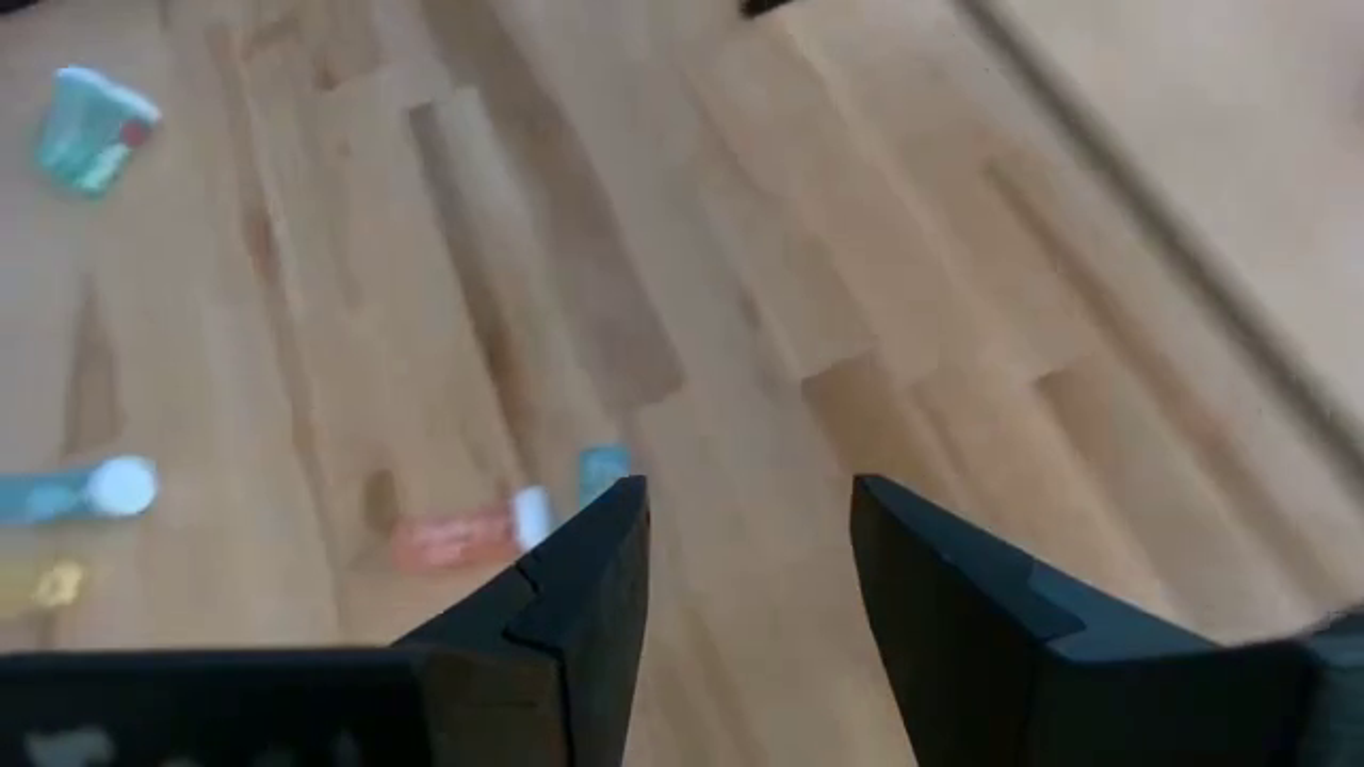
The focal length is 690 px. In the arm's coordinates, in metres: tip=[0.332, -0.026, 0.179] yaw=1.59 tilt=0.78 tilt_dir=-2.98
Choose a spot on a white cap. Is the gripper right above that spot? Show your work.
White cap: pixel (120, 486)
Where the gripper would land: (784, 613)
Gap right in the image ≈ -0.301 m
Gap up in the image ≈ 0.054 m
Image right, in the arm's axes = (cos(yaw), sin(yaw)) = (cos(1.59), sin(1.59)) = (-0.019, 1.000)
Image up, in the arm's axes = (-sin(yaw), cos(yaw)) = (-1.000, -0.019)
Move = gap right × image right + gap up × image up = -0.301 × (-0.019, 1.000) + 0.054 × (-1.000, -0.019) = (-0.048, -0.302) m
Target = tip + move = (0.332, -0.026) + (-0.048, -0.302) = (0.284, -0.328) m
Length of the move = √((-0.048)² + (-0.302)²) = 0.306 m
Lined up (within 0.02 m)? 0.306 ≥ 0.02, so no
